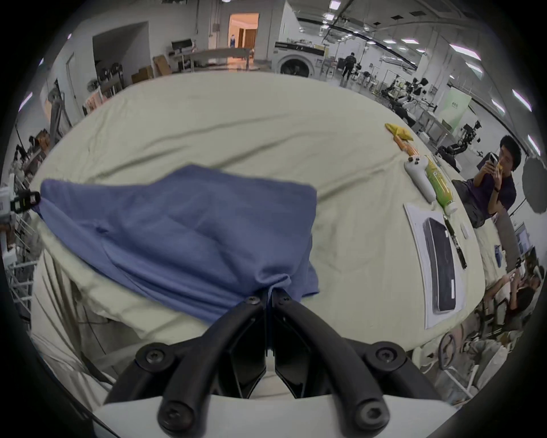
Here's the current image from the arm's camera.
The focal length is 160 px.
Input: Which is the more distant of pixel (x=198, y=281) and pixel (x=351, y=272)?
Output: pixel (x=351, y=272)
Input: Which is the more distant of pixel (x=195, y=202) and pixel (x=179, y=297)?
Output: pixel (x=195, y=202)
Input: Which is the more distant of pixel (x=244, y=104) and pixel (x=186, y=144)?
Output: pixel (x=244, y=104)
